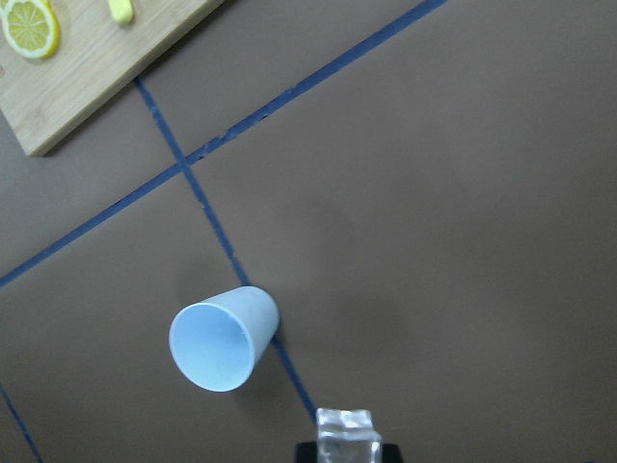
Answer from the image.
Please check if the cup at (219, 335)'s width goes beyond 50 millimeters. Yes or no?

Yes

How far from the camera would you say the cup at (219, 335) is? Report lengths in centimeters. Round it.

43 centimeters

